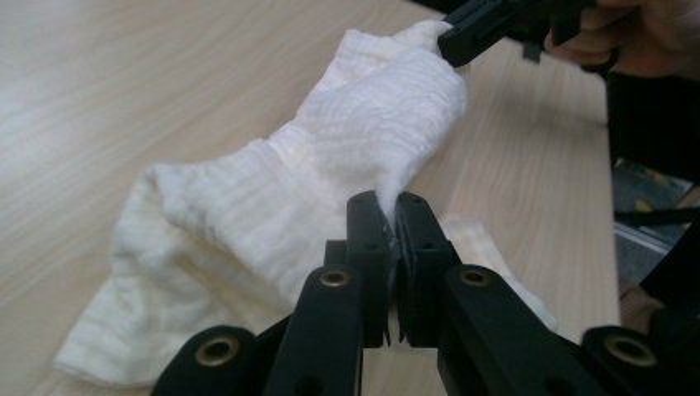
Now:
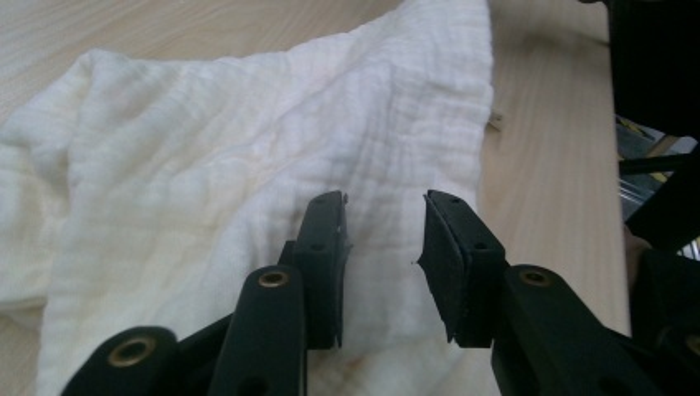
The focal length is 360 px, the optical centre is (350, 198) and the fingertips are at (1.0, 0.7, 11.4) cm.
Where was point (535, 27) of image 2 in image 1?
[537, 110]
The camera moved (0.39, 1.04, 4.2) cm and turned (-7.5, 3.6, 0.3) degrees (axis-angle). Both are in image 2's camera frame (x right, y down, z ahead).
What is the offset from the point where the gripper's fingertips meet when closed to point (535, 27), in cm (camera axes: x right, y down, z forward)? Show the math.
In image 1: (537, 110)
Lens distortion: small
With the camera's turn undone = (537, 110) rotated by (7.5, -3.6, -0.3) degrees = (516, 61)
Disparity in y = 61 - 27 = 34 px
Pixels from centre = 61 - 198 = -137 px
Depth = (focal length * move down - pixels from centre * move ahead) / disparity = (360 * 1.04 - (-137) * 4.2) / 34 = (374.4 - (-575.4)) / 34 = 949.8 / 34 = 27.9 cm
Right of the camera ~ 14.5 cm
Down from the camera ~ -13.4 cm
From the fingertips = (right, down, depth) - fingertips = (14.5, -13.4, 27.9) - (1.0, 0.7, 11.4) = (13.5, -14.1, 16.5) cm
Is that point where the fingertips would close? no
